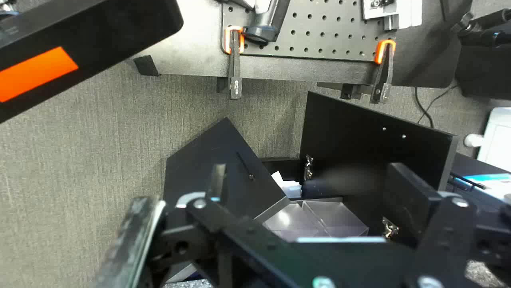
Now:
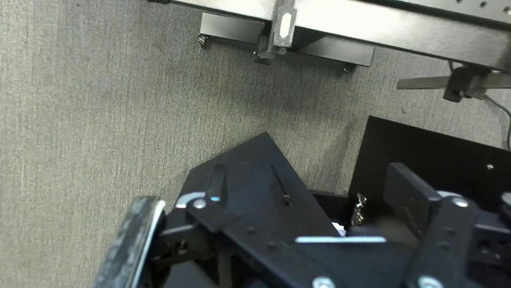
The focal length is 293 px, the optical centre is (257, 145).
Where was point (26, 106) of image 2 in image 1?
out of view
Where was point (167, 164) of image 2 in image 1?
[144, 157]
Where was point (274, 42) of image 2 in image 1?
[230, 94]
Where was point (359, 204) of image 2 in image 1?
[308, 163]
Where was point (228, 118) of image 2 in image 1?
[191, 109]
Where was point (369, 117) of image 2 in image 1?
[309, 92]
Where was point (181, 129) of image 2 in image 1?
[151, 124]
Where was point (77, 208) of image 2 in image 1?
[68, 209]
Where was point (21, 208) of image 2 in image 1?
[14, 218]
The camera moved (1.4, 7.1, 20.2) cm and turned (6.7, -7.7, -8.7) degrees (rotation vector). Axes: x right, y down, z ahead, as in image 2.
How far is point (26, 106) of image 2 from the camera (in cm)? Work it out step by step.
Match in image 1: out of view, so can't triangulate
Depth ≈ 108.4 cm
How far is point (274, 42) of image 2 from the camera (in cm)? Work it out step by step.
Match in image 1: (230, 94)
Lens distortion: small
Without the rotation = (230, 94) rotated by (-6.7, 7.7, 8.7) degrees = (275, 128)
Parallax in y = 128 − 42 = 86 px
Pixels from centre = 128 − 145 = -17 px
Depth = (focal length × move down − pixels from centre × move ahead) ÷ parallax = (293 × 7.1 − (-17) × 20.2) ÷ 86 = (2080.3 − (-343.4)) ÷ 86 = 2423.7 ÷ 86 = 28.2 cm
